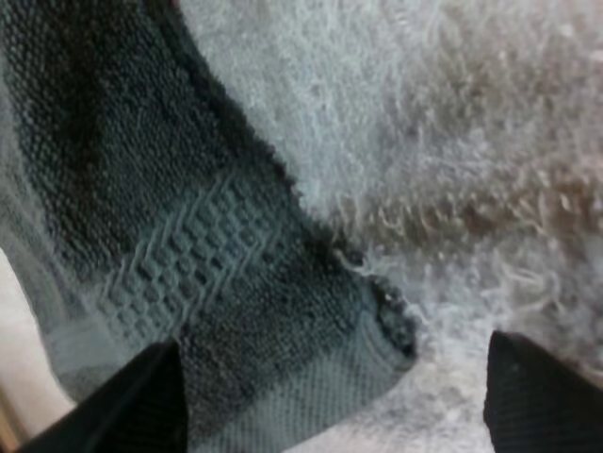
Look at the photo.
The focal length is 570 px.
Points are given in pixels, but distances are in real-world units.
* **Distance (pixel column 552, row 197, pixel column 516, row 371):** 1.3 in
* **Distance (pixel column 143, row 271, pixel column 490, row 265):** 4.2 in
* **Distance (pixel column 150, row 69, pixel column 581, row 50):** 4.5 in
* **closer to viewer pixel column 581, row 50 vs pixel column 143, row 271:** pixel column 581, row 50
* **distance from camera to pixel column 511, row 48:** 4.0 in
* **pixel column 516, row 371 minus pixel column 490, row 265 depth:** -1.1 in
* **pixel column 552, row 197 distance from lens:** 4.3 in
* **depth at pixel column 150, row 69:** 6.5 in
